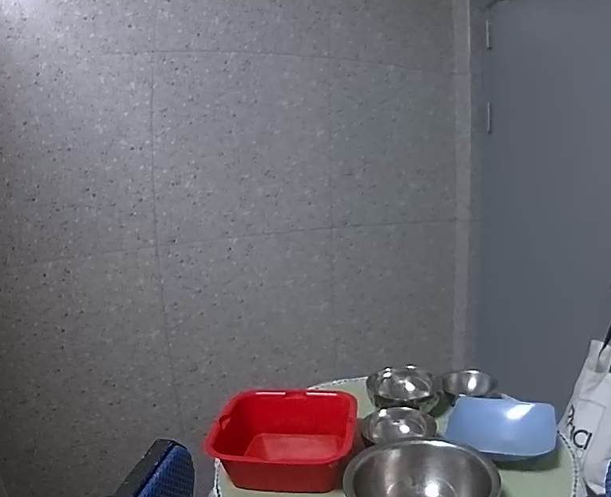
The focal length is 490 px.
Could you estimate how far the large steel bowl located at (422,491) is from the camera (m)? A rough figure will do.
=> about 0.8 m
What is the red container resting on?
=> A table with a light green top
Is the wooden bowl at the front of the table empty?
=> The bowl at the front is shiny metal, not wooden, and it looks empty.
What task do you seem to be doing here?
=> Possibly sorting or stacking containers
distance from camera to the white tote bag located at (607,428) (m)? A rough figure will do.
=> about 1.3 m
